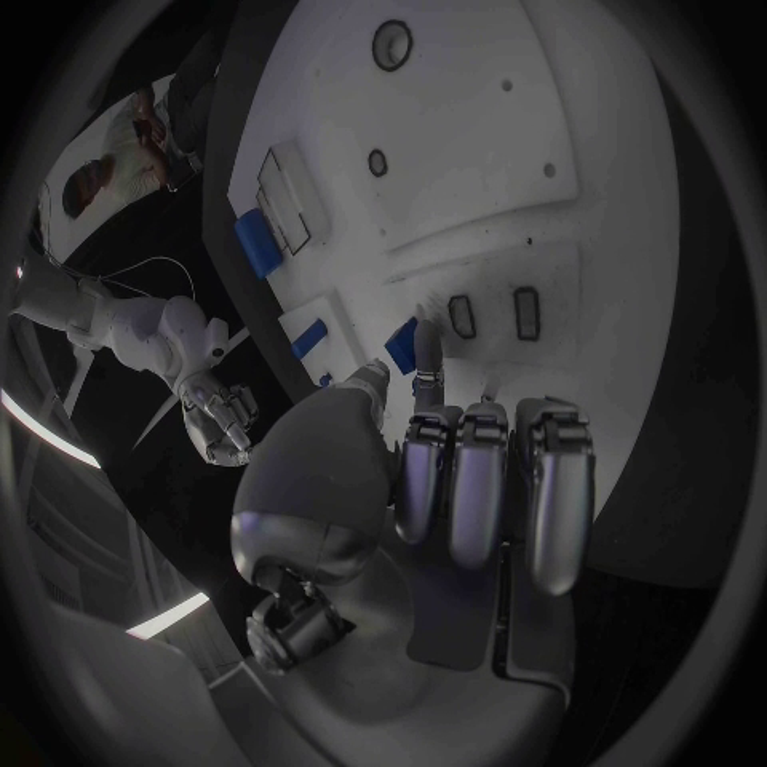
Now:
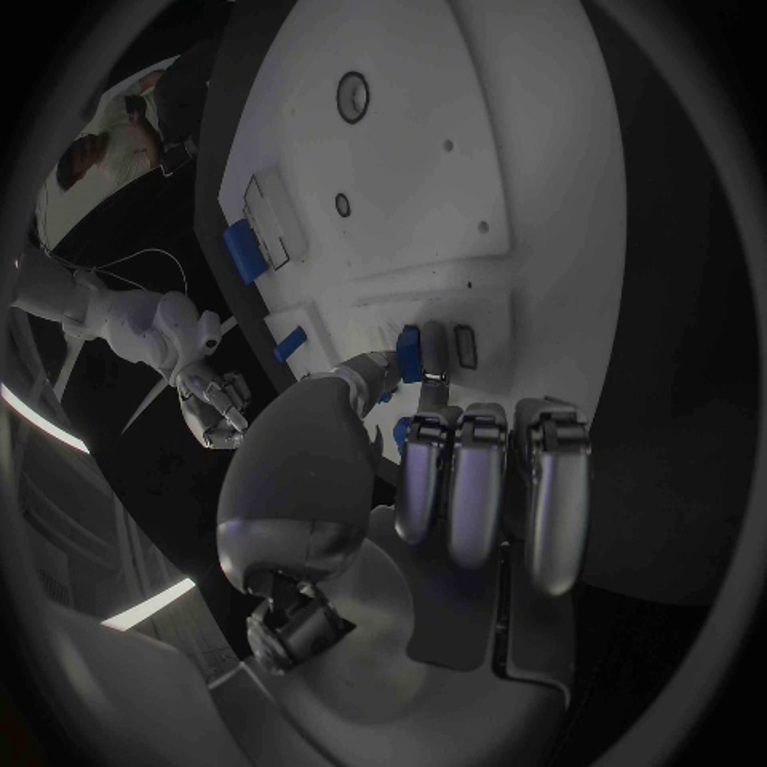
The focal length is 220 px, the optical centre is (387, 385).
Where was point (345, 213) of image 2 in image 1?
[381, 172]
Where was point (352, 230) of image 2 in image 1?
[387, 192]
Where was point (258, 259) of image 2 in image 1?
[272, 249]
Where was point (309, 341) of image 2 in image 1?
[330, 334]
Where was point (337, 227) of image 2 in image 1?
[370, 191]
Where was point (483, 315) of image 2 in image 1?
[548, 273]
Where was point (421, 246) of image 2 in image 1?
[475, 198]
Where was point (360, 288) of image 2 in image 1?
[393, 263]
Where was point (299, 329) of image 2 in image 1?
[319, 323]
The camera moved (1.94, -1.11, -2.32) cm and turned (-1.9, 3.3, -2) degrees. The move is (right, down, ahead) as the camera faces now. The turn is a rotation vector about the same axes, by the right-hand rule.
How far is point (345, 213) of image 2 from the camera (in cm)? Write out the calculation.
Same point in image 1: (381, 172)
Lens distortion: too large to triangulate
Depth by eye ≈ 11.6 cm
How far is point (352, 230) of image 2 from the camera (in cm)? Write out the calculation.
Same point in image 1: (387, 192)
Lens distortion: too large to triangulate
Depth by eye ≈ 12.2 cm
